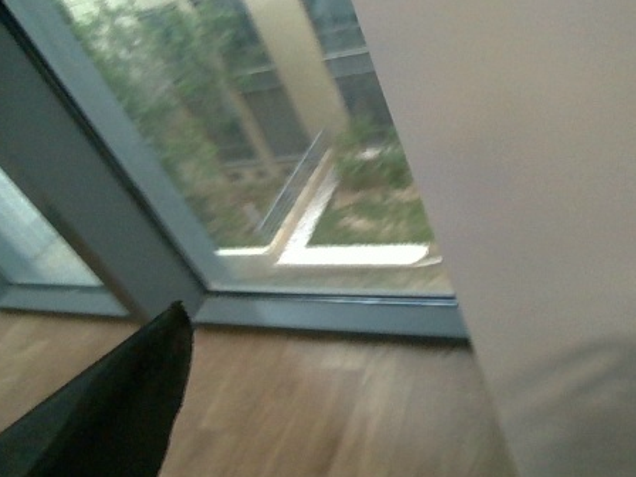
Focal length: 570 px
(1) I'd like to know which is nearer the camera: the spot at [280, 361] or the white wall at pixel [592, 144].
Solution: the white wall at pixel [592, 144]
